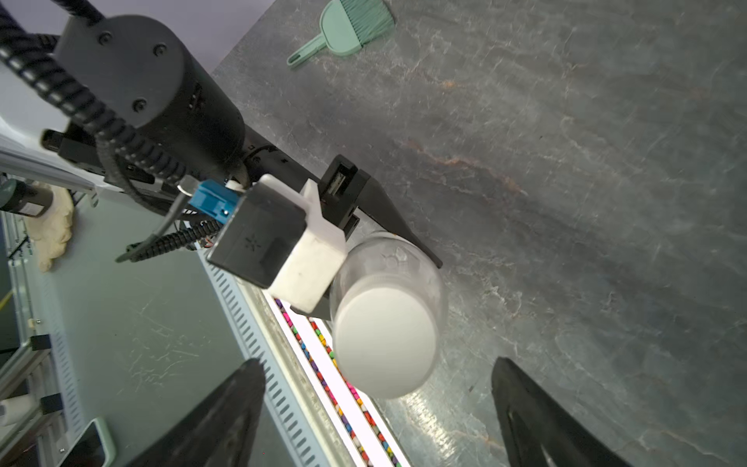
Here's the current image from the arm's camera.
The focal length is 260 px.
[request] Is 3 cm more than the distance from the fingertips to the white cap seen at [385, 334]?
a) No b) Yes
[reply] b
